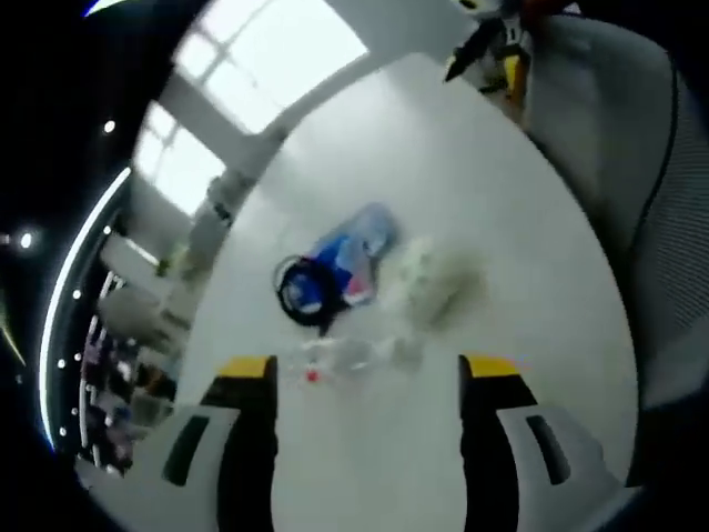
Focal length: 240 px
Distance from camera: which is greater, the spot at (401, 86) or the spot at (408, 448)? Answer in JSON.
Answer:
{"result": "spot at (401, 86)"}
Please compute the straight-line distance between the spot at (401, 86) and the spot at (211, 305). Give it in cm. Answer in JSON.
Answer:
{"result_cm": 111.1}
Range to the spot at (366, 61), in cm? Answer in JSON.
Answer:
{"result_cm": 163.0}
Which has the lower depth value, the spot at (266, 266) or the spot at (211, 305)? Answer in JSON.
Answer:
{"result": "spot at (266, 266)"}
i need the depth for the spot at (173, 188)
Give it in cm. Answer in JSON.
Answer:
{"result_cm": 307.1}
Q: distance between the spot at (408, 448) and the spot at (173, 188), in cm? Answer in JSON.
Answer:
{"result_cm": 460.7}
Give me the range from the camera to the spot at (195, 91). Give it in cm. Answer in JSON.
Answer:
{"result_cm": 177.6}
